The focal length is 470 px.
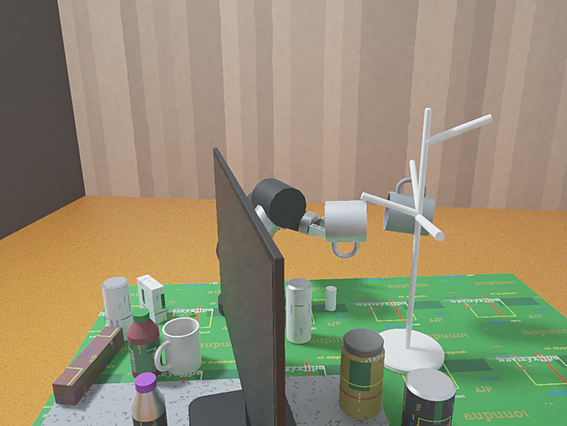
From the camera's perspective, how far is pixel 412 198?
0.96 metres

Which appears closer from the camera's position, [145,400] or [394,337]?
[145,400]

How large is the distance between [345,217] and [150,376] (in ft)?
1.37

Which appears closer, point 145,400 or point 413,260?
point 145,400

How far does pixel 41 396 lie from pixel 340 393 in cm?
158.0

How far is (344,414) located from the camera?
2.603ft

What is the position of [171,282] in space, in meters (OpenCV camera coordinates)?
(-0.682, 0.419, 2.824)

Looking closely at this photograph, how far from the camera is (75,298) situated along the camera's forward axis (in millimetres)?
2639

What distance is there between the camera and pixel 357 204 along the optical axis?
0.86 m

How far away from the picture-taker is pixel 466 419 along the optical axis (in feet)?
2.56

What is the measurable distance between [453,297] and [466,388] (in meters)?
0.35

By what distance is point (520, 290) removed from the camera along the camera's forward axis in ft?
3.97

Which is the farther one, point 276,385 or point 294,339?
point 294,339

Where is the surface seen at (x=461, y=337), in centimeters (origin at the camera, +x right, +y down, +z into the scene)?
(38.6, 27.0, 100.9)

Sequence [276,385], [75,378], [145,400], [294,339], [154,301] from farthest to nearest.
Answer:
[154,301] > [294,339] > [75,378] > [145,400] > [276,385]

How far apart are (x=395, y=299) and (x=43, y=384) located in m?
1.57

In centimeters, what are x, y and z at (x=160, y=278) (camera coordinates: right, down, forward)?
(-75.8, 40.4, 287.1)

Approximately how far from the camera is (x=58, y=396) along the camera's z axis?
816 millimetres

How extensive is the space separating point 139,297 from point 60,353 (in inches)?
52.13

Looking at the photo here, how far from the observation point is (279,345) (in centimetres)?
39.8

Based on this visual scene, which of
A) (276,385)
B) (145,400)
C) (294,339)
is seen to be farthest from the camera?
(294,339)

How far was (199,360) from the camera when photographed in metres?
0.92

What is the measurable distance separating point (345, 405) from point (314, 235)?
0.49 m
